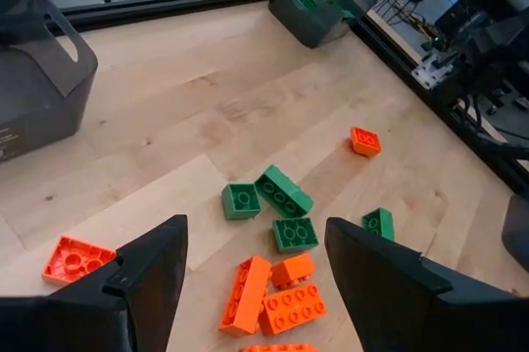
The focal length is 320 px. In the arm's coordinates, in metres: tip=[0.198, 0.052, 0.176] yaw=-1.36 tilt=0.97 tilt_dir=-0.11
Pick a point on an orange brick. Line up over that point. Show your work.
Orange brick: pixel (79, 260)
Going straight down, the gripper lands at: (140, 315)
Offset right in the picture ≈ -0.055 m
Offset up in the picture ≈ 0.034 m
Picture right, in the arm's axes = (cos(yaw), sin(yaw)) = (cos(-1.36), sin(-1.36)) = (0.209, -0.978)
Picture up, in the arm's axes = (-sin(yaw), cos(yaw)) = (0.978, 0.209)
Move = offset right × picture right + offset up × picture up = -0.055 × (0.209, -0.978) + 0.034 × (0.978, 0.209) = (0.022, 0.061) m
Goal = tip + move = (0.198, 0.052) + (0.022, 0.061) = (0.220, 0.113) m
Distance to move = √(0.022² + 0.061²) = 0.065 m
Already lined up (within 0.02 m)? 0.065 ≥ 0.02, so no
